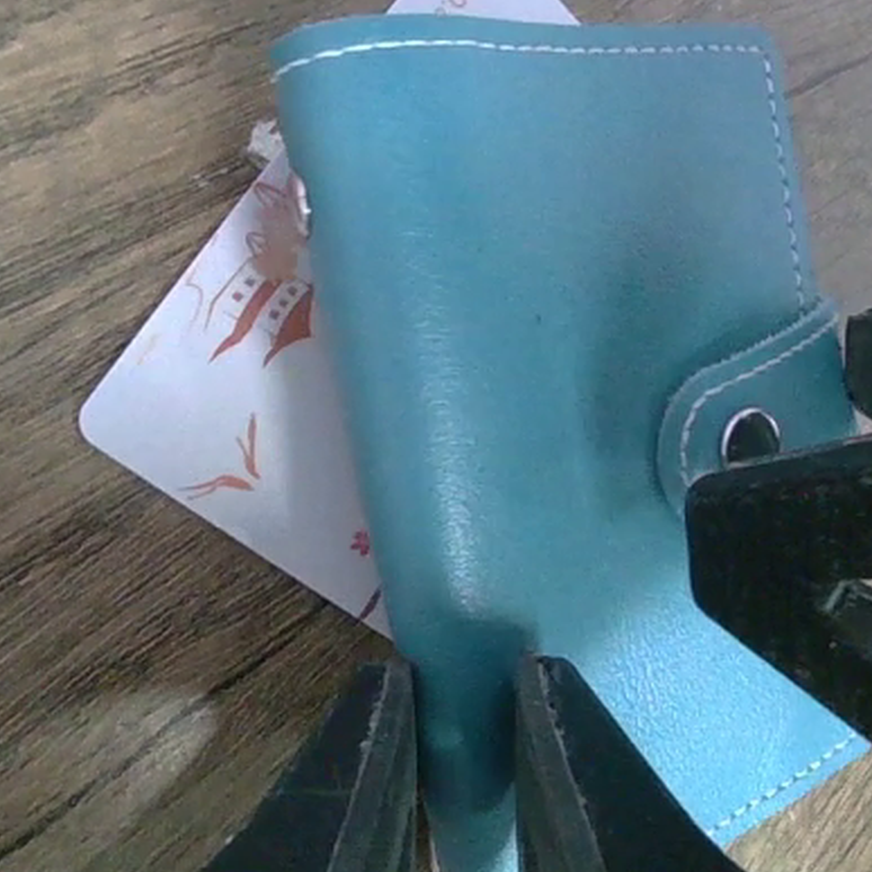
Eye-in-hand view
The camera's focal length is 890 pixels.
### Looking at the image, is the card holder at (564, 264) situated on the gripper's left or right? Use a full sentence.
In this image, the card holder at (564, 264) sits on the gripper's right.

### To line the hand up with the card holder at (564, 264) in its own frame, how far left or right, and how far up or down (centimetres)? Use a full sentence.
The in-plane displacement from the gripper axis to the card holder at (564, 264) amounts to 1.1 centimetres right and 4.3 centimetres up.

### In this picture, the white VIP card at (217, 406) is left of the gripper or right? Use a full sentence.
Horizontally, the white VIP card at (217, 406) is offset from the gripper to the left.

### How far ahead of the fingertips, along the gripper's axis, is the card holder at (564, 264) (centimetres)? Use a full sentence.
The approach-axis offset between the TCP and the card holder at (564, 264) is 2.4 centimetres.

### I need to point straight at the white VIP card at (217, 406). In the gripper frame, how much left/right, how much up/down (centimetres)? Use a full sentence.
To center the white VIP card at (217, 406) on the tool axis, the gripper moves 2.7 centimetres left and 2.9 centimetres up.

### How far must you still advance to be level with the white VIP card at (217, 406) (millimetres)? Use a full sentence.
For the fingertips to be even with the white VIP card at (217, 406), the arm must advance 15 millimetres.

